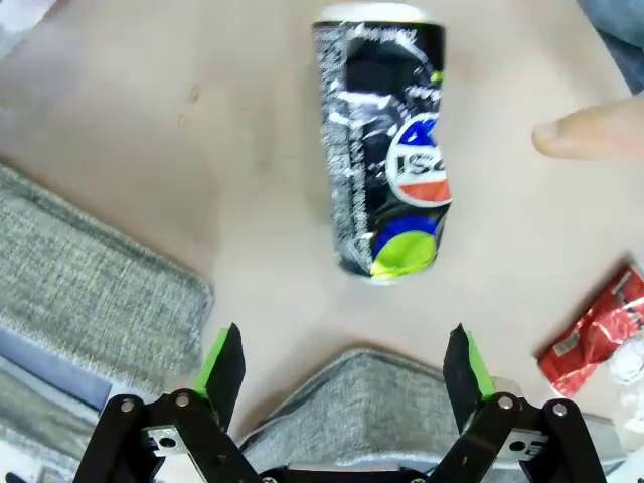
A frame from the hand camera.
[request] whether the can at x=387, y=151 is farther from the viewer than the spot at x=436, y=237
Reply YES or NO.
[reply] NO
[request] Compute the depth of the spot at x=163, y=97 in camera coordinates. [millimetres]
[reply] 151 mm
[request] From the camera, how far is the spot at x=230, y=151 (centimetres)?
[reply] 17.0 cm
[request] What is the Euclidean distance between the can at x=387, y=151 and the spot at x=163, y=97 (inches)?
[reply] 4.2 in
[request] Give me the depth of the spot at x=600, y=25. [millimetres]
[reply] 140 mm
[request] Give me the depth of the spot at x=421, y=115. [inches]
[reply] 4.9 in
